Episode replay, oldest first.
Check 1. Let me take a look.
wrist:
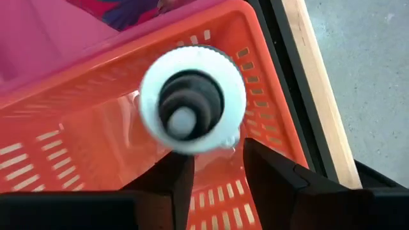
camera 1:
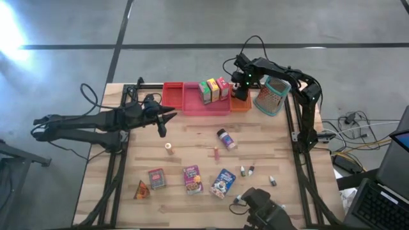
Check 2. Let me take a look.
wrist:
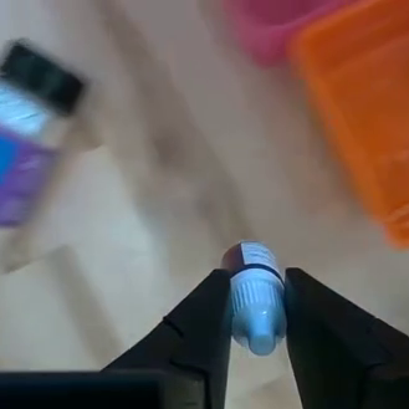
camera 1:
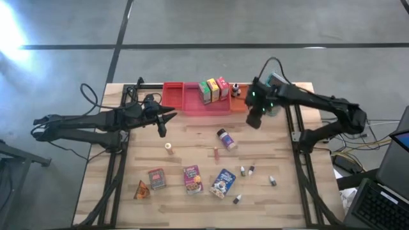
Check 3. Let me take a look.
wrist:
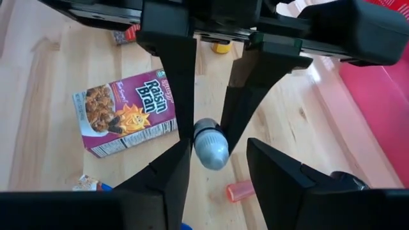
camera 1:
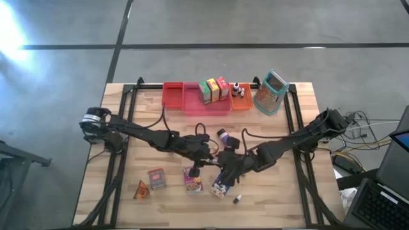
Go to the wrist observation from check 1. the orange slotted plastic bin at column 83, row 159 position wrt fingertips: 0.099 m to the left / 0.029 m down / 0.035 m forward
